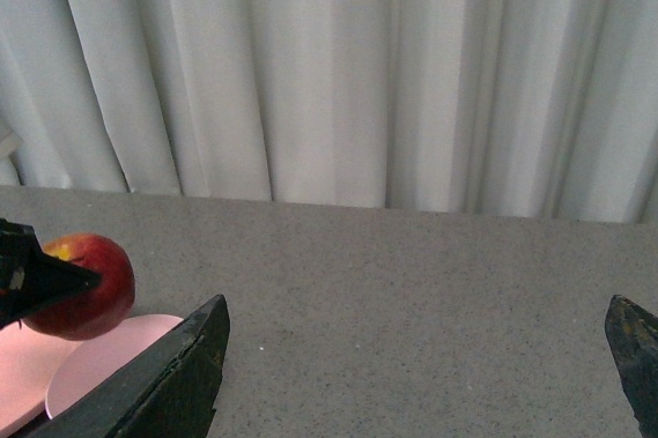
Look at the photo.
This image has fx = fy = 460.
The horizontal offset in the image from the tool tip to the plate seen at (104, 354) is 24.7 cm left.
The side offset from the fingertips to the apple works out to 20.4 cm left.
In the gripper's forward direction, the gap from the tips to the apple measures 16.5 cm.
